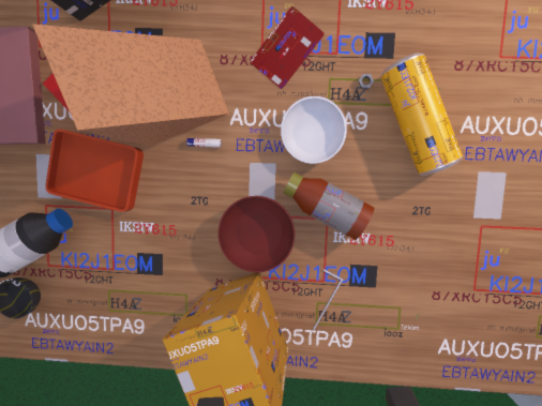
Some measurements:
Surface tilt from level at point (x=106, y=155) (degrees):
0°
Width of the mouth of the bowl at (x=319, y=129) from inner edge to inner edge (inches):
3 in
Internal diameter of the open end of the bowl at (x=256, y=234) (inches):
4 in
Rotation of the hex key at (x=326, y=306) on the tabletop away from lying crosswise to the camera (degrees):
62°
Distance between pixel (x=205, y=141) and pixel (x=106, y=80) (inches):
5 in
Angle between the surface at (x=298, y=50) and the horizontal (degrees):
0°
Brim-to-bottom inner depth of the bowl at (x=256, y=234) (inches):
1 in
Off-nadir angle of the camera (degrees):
6°
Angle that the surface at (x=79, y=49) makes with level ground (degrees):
54°
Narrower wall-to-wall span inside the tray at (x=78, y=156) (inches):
3 in
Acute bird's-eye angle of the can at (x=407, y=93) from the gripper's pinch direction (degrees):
69°
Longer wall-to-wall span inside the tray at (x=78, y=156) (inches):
4 in
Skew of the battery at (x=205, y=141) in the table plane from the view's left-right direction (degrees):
2°
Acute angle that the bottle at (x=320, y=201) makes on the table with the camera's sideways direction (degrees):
28°
